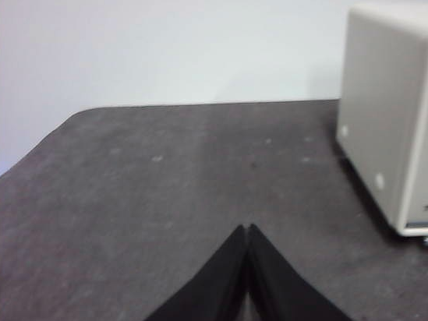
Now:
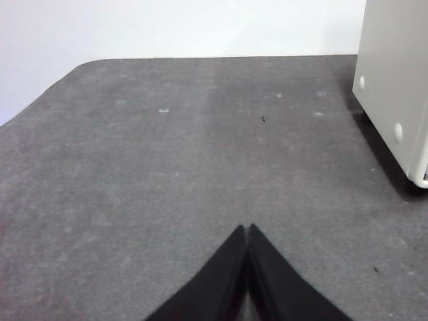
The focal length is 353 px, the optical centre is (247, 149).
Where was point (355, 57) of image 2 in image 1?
[338, 102]
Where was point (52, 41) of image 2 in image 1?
[49, 91]
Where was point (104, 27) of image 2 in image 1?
[99, 77]
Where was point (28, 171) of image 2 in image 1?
[24, 224]
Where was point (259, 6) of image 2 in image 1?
[247, 57]
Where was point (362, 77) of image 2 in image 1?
[344, 127]
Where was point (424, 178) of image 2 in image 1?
[405, 227]
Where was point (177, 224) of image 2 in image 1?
[171, 277]
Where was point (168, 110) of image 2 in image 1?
[161, 158]
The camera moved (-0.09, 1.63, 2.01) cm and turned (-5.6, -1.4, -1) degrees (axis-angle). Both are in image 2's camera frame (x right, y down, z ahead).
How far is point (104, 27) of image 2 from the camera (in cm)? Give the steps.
Match in image 1: (99, 77)
Lens distortion: small
Corrected for the turn = (99, 77) rotated by (5.6, 1.4, 1) degrees = (107, 39)
Shift in y = 39 - 27 = 12 px
Pixels from centre = 39 - 149 = -110 px
Depth = (focal length * move down - pixels from centre * move ahead) / shift = (353 * 1.63 - (-110) * 2.01) / 12 = (575.39 - (-221.1)) / 12 = 796.49 / 12 = 66.4 cm
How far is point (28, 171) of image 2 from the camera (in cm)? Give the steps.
Match in image 1: (24, 224)
Lens distortion: small
Corrected for the turn = (24, 224) rotated by (5.6, 1.4, 1) degrees = (38, 184)
Shift in y = 184 - 171 = 13 px
Pixels from centre = 184 - 149 = 35 px
Depth = (focal length * move down - pixels from centre * move ahead) / shift = (353 * 1.63 - 35 * 2.01) / 13 = (575.39 - 70.35) / 13 = 505.04 / 13 = 38.8 cm
